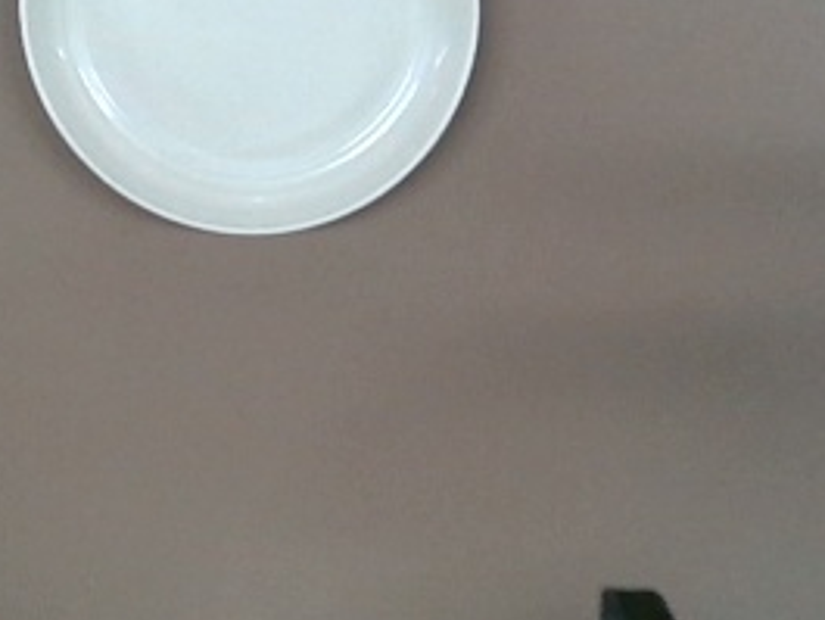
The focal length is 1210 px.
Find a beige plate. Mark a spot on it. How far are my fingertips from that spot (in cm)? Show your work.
Where the fingertips would meet: pixel (255, 615), depth ≈ 16.4 cm
Beige plate: pixel (253, 4), depth ≈ 54.1 cm
Forward = object depth - fingertip depth = 54.1 - 16.4 = 37.7 cm
Right of the fingertips ≈ -2.5 cm
Down from the fingertips ≈ -13.6 cm
Straight-line distance = √(forward² + right² + down²) = √(37.7² + (-2.5)² + (-13.6)²) = 40.2 cm
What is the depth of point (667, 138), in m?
0.562
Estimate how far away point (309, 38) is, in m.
0.545
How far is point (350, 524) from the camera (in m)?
0.606
